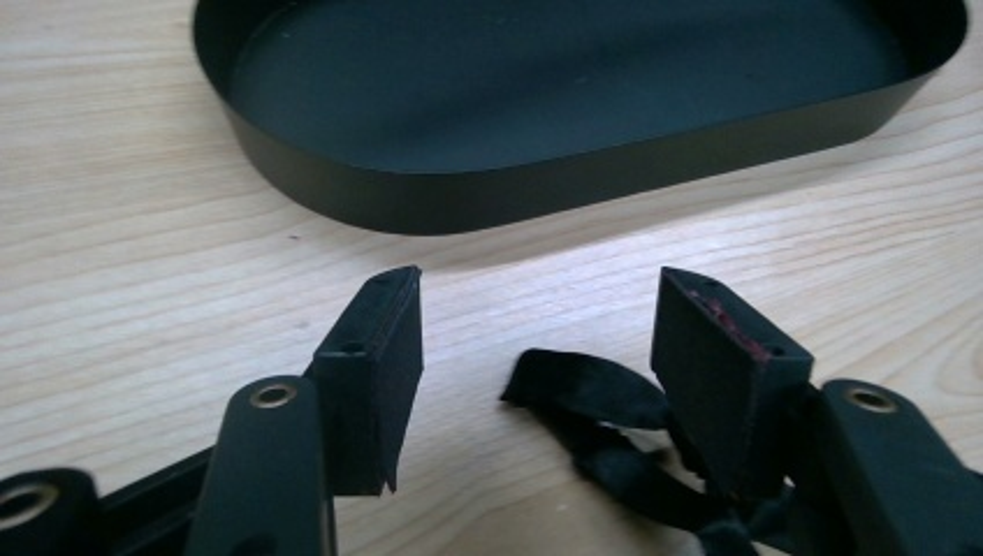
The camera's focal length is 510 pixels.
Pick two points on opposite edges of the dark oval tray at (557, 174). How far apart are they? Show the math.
Physical size ≈ 23.4 cm
Edge pixels: (230, 118), (891, 118)
Size in the image = 891 - 230 = 661 px
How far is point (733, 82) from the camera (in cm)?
20.8
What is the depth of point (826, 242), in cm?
17.3
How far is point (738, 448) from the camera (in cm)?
7.4
